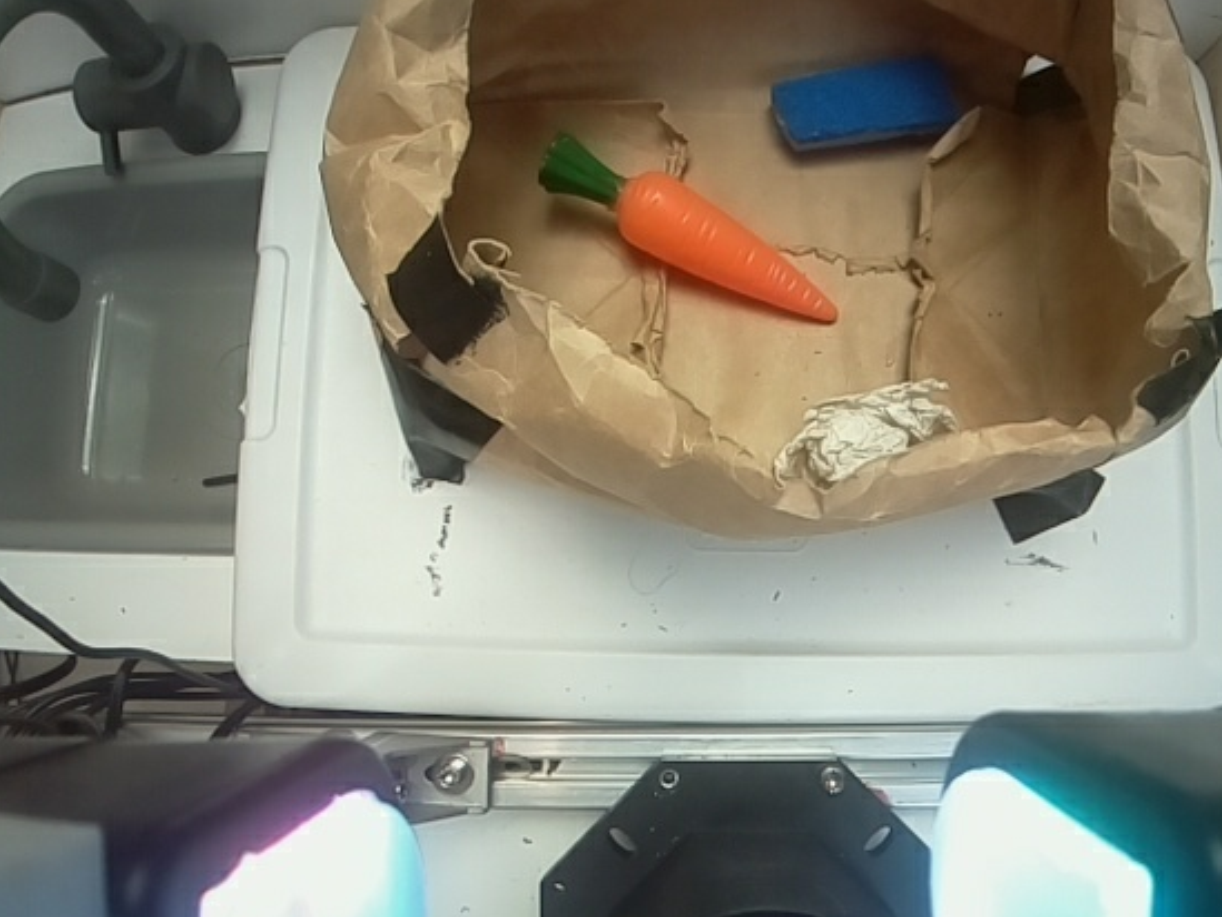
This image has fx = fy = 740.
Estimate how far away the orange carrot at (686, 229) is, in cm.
28.0
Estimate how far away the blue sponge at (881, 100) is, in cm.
29.9
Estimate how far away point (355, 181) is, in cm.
19.1
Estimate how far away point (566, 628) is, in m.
0.285
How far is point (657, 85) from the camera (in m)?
0.295
